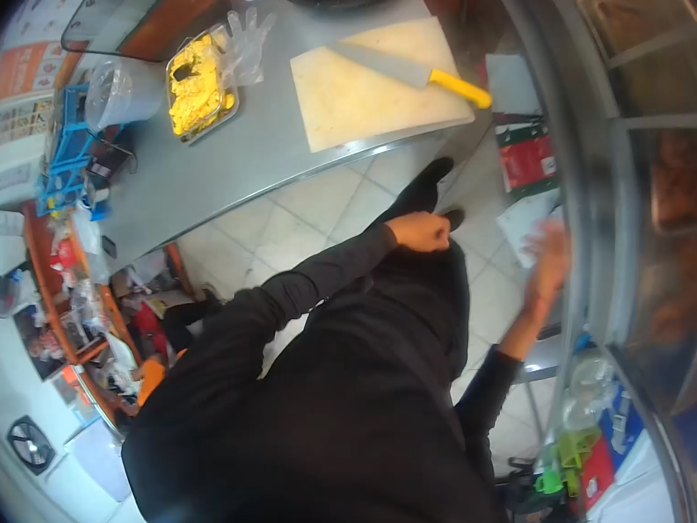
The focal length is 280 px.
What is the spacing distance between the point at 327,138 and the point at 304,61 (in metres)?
0.20

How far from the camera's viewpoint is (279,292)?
38.2cm

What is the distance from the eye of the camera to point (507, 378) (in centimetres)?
37.2

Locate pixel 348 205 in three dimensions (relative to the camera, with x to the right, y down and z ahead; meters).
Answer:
(-0.002, -0.304, 1.505)

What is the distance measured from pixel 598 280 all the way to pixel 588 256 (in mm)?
60

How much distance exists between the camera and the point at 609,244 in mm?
360

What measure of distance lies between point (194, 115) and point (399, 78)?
1.725ft

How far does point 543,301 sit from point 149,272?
7.244 ft

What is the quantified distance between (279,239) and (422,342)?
4.522ft

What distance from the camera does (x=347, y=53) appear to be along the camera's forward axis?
1.570 ft

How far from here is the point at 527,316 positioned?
1.164 feet

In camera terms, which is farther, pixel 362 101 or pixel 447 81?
pixel 362 101

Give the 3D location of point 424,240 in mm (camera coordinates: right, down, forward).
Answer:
(122, -35, 437)

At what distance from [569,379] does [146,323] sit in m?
2.30

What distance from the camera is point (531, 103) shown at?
77.1 cm

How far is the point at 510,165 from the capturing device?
3.029 ft

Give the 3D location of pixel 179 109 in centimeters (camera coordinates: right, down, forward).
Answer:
(-48.3, -43.1, 59.6)

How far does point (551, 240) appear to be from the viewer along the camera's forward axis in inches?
13.58

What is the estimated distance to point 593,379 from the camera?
1.512 feet
